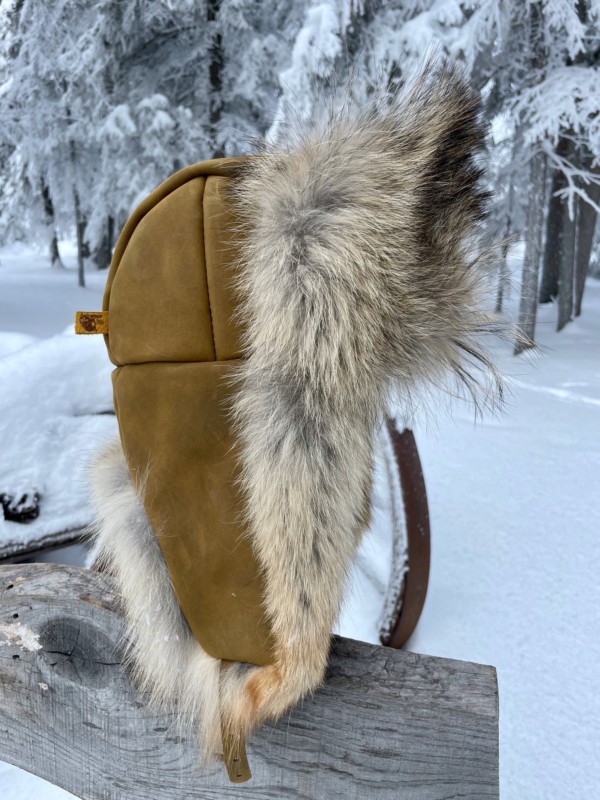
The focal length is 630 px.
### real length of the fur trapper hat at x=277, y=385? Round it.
16 inches

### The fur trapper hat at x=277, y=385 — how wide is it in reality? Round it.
9 inches

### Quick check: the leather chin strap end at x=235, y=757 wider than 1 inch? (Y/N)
N

